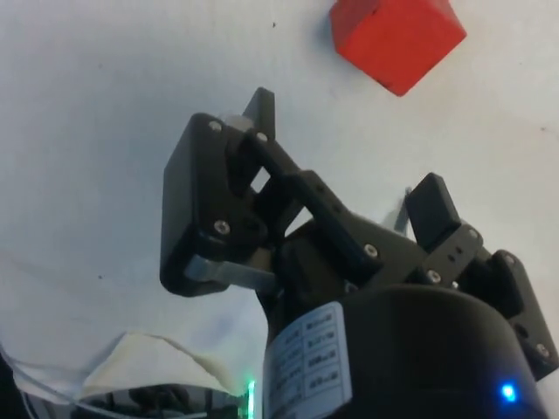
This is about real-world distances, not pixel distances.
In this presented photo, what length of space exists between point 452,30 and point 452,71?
7.5 centimetres

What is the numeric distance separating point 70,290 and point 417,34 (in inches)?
15.38

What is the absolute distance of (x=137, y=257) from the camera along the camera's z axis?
0.474 meters

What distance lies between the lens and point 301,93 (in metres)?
0.357

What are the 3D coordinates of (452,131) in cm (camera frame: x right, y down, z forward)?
(12.0, -6.2, 37.6)

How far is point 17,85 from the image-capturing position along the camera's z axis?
35.5cm

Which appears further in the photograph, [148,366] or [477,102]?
[148,366]

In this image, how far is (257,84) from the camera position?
352mm

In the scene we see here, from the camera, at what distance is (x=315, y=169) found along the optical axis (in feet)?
1.316

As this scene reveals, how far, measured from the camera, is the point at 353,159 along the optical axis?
0.393 metres

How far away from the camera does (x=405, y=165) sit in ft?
1.303

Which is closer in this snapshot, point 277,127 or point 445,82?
point 445,82

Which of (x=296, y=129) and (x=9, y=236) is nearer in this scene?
(x=296, y=129)

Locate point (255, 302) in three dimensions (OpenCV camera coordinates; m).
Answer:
(-0.025, 0.080, 0.509)

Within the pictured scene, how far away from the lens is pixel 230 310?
0.521 m

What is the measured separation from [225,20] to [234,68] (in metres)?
0.032

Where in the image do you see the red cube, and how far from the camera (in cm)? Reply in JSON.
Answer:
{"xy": [397, 39], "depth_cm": 27.6}

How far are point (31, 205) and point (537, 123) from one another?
387 mm
